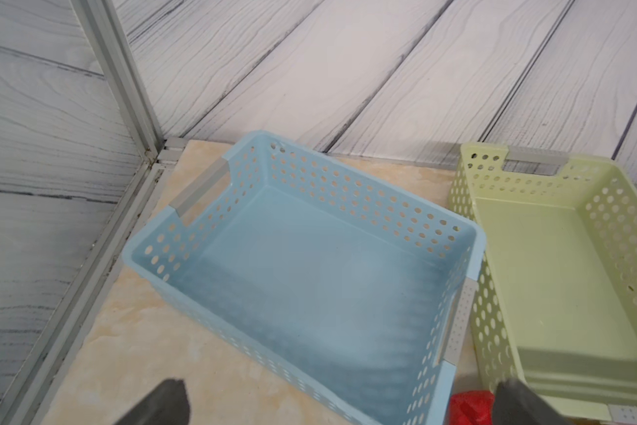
What distance lies between the blue basket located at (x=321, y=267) and the tips of the gripper? Tell me briefly.
Answer: 29.4 cm from the fingertips.
